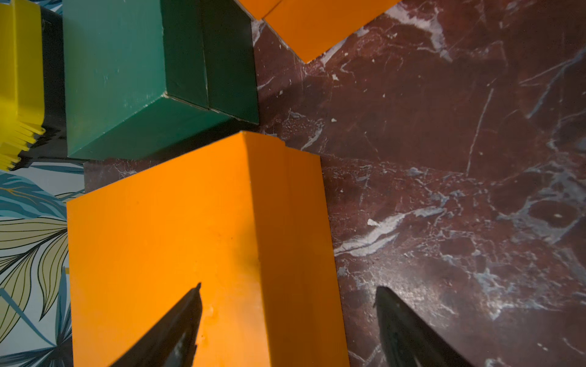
### gripper to the orange shoebox located at (218, 218) move?? left right up down fwd back
46 millimetres left, 8 millimetres up and 46 millimetres forward, relative to the hand.

### How far is the green shoebox located at (161, 78) beyond where the jaws currently end, along the gripper axis?
Something like 111 millimetres.

### how far left or right do the fingers have to go to be in line with the green shoebox located at (161, 78)
It comes to 99 millimetres left.

### Is the green shoebox located at (161, 78) higher or lower than the gripper's aim point in the wrist camera, and by what distance?
83 millimetres up in the tool frame.

